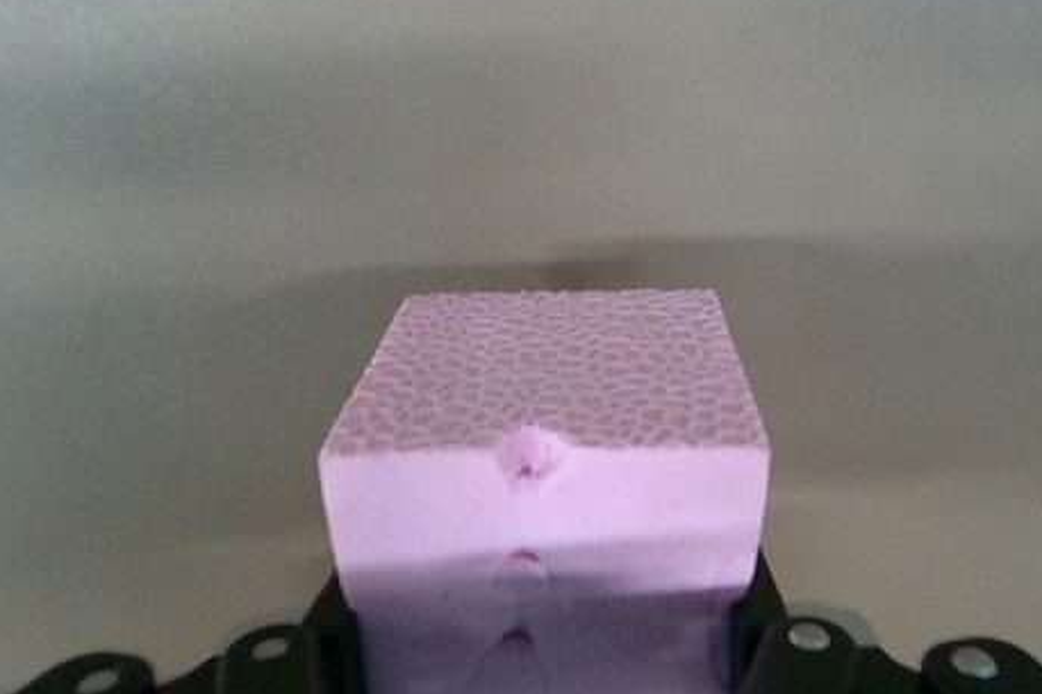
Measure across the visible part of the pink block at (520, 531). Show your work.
True span ≈ 5.7 cm
Endpoints: (332, 535), (762, 528)
Span in the image = √((762 - 332)² + (535 - 528)²) = 430 px
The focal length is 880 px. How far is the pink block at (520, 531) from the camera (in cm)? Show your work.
Distance from the camera = focal length · true span / span in the image = 880 · 5.7 / 430 = 11.7 cm
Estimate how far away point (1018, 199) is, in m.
0.210
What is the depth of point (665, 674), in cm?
12.3
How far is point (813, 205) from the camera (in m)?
0.211
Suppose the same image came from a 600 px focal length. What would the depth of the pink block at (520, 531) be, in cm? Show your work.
Distance from the camera = focal length · true span / span in the image = 600 · 5.7 / 430 = 8.0 cm
